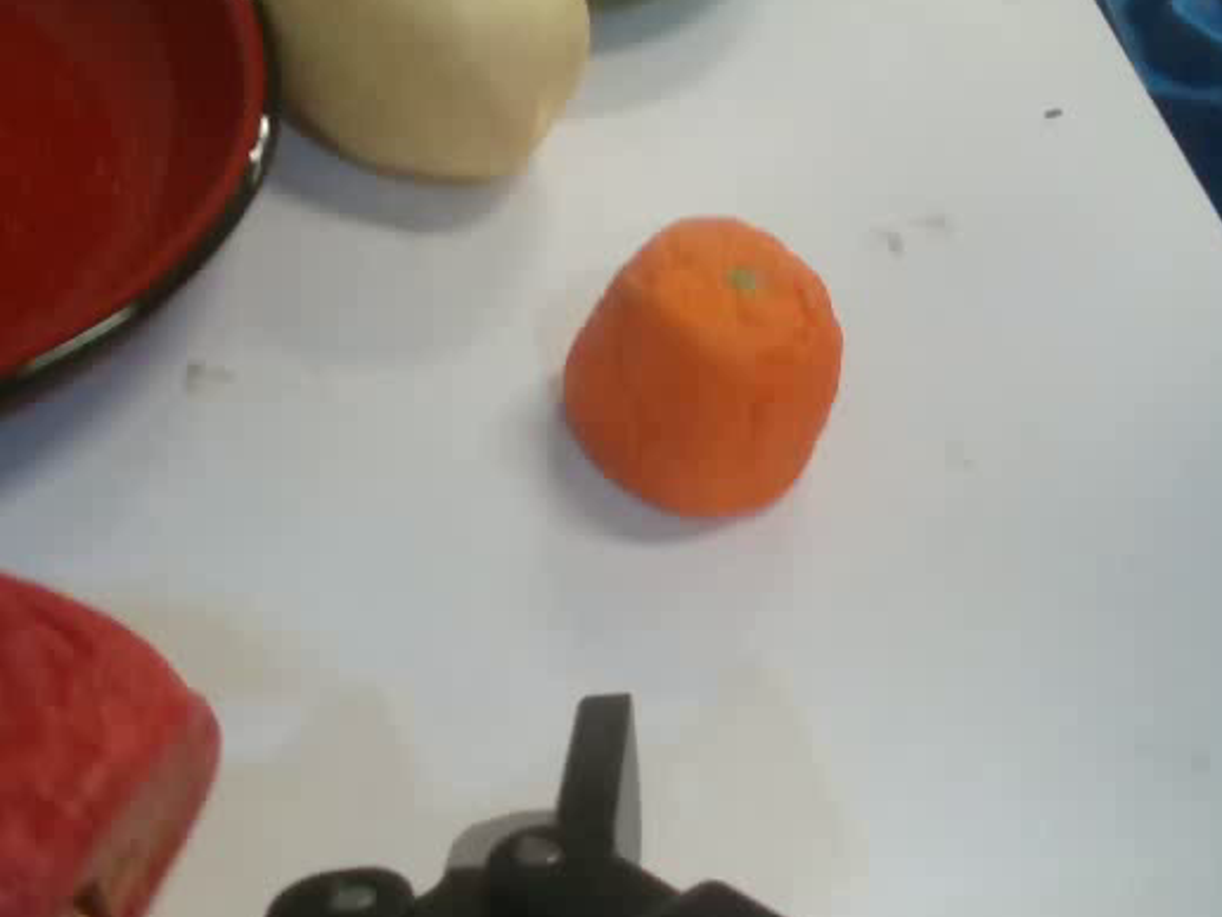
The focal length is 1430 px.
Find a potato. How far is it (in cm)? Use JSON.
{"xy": [420, 34], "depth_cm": 34.4}
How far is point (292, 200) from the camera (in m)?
0.371
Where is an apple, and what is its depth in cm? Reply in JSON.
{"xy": [31, 802], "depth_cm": 20.2}
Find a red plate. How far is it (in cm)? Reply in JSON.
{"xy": [65, 145], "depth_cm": 35.5}
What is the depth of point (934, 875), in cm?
29.9
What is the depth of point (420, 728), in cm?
28.8
